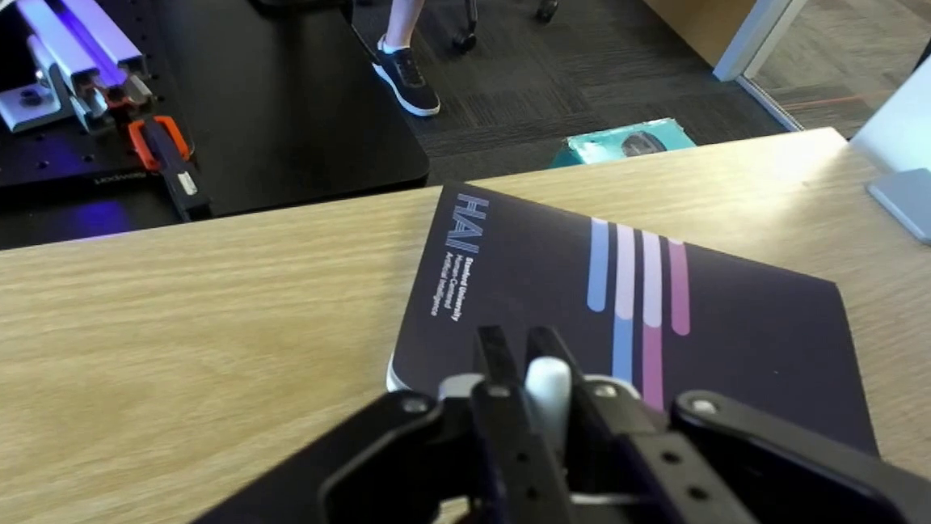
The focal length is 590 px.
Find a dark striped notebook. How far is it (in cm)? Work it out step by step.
Pixel: (681, 318)
Edge pixels: (413, 285), (852, 343)
Span in pixels = sqrt((852 - 413)^2 + (343 - 285)^2) = 443 px
Real span: about 21.5 cm
Distance from the camera = focal length * real span / span in pixels = 590 * 21.5 / 443 = 28.6 cm
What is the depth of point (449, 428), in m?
0.122
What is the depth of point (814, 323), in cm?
29.2
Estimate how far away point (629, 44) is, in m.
2.104
